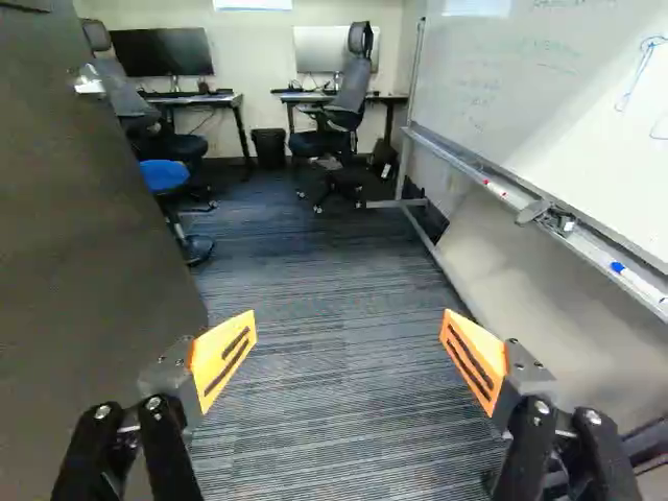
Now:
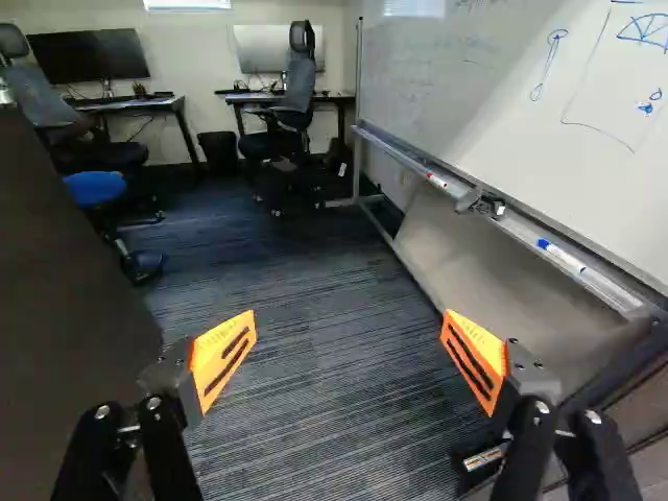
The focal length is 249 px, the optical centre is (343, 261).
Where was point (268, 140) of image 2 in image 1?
[317, 138]
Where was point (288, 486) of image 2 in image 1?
[312, 480]
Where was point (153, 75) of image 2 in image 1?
[217, 73]
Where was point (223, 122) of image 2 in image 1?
[276, 120]
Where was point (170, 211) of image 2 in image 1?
[222, 201]
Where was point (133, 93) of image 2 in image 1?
[197, 89]
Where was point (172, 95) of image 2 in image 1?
[232, 92]
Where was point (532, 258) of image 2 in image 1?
[602, 283]
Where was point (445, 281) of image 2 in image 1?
[489, 295]
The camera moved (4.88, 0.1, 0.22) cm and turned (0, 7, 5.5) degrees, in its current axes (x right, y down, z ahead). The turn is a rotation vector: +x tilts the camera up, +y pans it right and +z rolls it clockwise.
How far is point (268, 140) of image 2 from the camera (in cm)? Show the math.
In image 1: (317, 138)
Lens distortion: small
Without the rotation = (317, 138) rotated by (0, -7, -5.5) degrees = (274, 140)
Parallax in x = 274 - 268 = 6 px, too small to triangulate
Depth ≈ 190.8 cm
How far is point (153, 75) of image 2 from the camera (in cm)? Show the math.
In image 1: (217, 73)
Lens distortion: small
Without the rotation = (217, 73) rotated by (0, -7, -5.5) degrees = (157, 74)
Parallax in x = 157 - 153 = 4 px, too small to triangulate
Depth ≈ 229.6 cm
